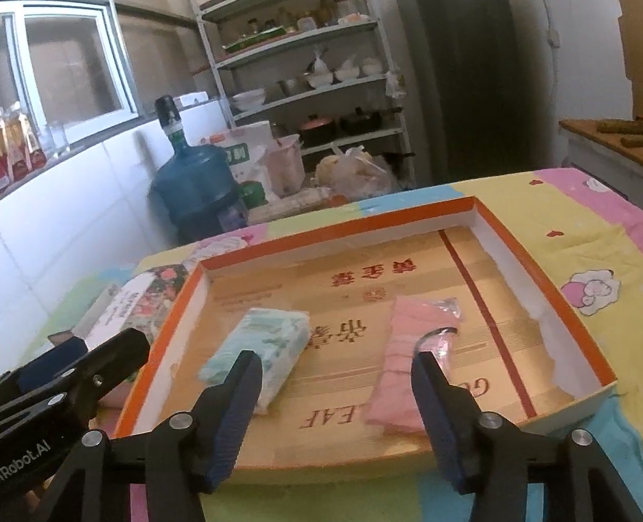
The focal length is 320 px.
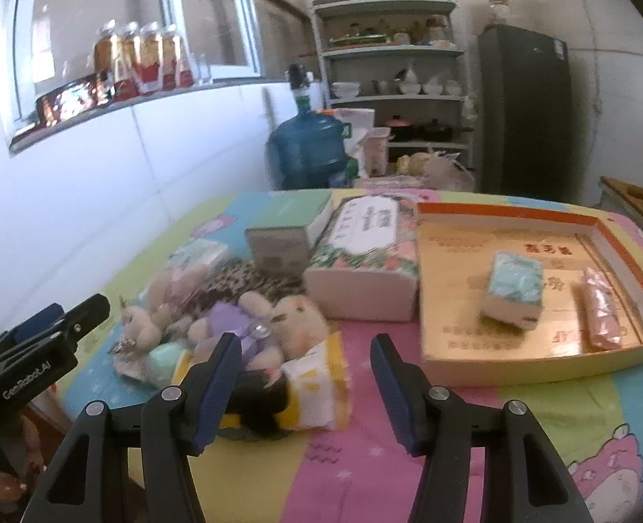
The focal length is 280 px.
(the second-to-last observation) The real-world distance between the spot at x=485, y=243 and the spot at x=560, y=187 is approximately 7.4 inches.
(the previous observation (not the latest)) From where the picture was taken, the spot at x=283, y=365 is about 7.9 inches away.
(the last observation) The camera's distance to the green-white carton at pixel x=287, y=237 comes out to 9.7 inches.
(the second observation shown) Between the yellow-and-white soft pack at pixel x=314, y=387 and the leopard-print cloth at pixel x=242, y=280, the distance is 5.2 inches.
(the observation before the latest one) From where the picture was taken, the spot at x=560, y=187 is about 12.8 inches away.
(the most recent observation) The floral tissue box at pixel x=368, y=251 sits 8.1 inches from the camera.
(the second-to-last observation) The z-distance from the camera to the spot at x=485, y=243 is 10.5 inches.
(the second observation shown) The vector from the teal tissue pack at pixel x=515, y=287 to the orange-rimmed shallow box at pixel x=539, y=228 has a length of 7.3 inches.
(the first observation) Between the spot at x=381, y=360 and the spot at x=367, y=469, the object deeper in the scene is the spot at x=381, y=360.
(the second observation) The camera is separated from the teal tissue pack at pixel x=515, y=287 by 7.1 inches.
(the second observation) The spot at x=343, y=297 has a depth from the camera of 8.4 inches.
